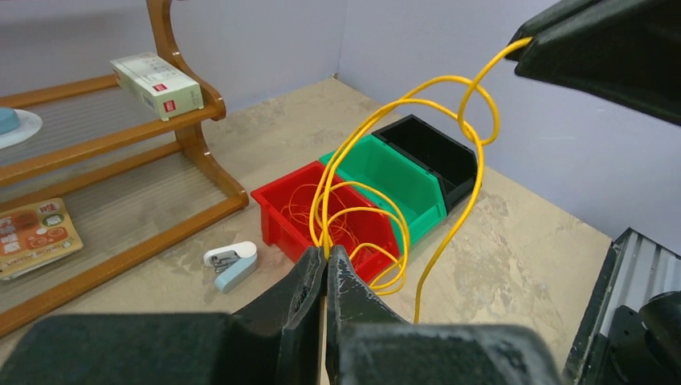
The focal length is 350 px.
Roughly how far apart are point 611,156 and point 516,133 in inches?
6.43

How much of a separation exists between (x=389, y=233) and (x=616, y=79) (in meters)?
0.36

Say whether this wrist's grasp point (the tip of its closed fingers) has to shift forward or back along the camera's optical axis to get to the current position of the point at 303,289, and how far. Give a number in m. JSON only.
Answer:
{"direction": "back", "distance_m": 0.054}

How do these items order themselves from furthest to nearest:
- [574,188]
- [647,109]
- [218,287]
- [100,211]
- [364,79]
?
1. [364,79]
2. [574,188]
3. [100,211]
4. [218,287]
5. [647,109]

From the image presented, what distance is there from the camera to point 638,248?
1.975ft

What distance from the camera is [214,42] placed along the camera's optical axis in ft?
1.99

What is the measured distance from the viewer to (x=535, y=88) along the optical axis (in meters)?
0.64

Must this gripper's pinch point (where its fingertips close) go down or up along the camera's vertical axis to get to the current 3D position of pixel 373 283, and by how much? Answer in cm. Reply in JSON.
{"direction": "down", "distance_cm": 9.3}

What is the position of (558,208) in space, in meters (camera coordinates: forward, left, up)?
(0.654, -0.406, -0.025)

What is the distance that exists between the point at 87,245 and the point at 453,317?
0.48 m

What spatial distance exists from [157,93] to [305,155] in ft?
0.99

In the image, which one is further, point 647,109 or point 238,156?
point 238,156

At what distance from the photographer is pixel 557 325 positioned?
1.542 ft

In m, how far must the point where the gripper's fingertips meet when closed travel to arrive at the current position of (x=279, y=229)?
0.32

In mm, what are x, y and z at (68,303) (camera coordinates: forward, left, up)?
(390, 317, -123)

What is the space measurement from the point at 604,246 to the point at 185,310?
671 mm

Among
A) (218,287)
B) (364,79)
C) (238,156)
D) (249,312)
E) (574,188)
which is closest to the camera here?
(249,312)

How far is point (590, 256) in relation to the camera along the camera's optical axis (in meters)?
0.57

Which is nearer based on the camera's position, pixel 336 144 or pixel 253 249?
pixel 253 249

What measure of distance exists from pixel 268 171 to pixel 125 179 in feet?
0.72

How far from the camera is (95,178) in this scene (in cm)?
50.6

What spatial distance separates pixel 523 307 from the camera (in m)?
0.48

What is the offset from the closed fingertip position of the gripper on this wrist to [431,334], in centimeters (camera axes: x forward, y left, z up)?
(-11.6, -1.6, 1.2)

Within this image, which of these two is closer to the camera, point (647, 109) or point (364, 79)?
point (647, 109)

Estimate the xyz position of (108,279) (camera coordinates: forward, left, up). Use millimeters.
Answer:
(410, 285, -100)

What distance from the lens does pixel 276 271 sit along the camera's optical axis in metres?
0.46

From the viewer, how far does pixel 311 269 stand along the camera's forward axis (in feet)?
0.37
